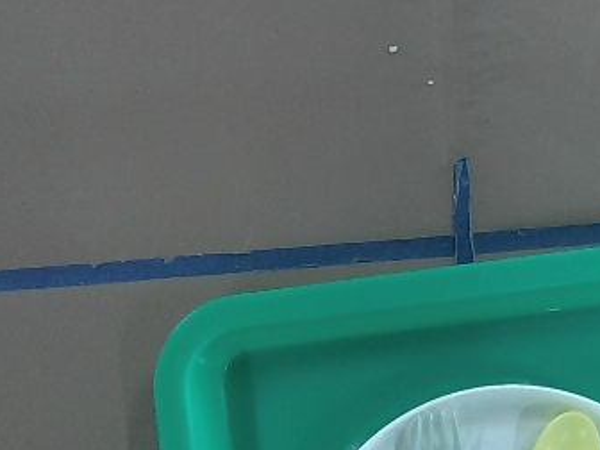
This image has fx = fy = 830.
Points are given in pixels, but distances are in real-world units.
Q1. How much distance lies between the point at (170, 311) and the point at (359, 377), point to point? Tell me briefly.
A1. About 9.1 cm, straight-line.

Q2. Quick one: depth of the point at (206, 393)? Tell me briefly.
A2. The depth is 35.4 cm.

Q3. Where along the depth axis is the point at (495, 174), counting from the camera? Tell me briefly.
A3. I'd estimate 38.0 cm.

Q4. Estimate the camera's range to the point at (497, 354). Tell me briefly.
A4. It's roughly 37.0 cm from the lens.

